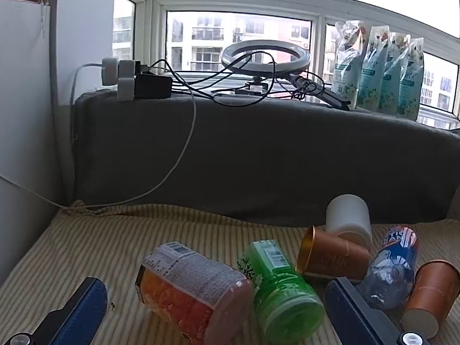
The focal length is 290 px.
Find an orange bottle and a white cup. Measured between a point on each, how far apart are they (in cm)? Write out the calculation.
Orange bottle: pixel (193, 296), depth ≈ 23.6 cm
White cup: pixel (348, 216), depth ≈ 38.1 cm
Offset across the image ≈ 21.4 cm
Depth offset = 38.1 − 23.6 = 14.5 cm
Straight-line distance = √(offset across the image² + depth offset²) = √(21.4² + 14.5²) = 25.8 cm
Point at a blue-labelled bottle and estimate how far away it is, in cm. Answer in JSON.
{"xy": [392, 268], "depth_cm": 28.6}
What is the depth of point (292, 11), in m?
1.00
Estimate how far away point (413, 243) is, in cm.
33.8
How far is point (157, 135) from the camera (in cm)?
47.3
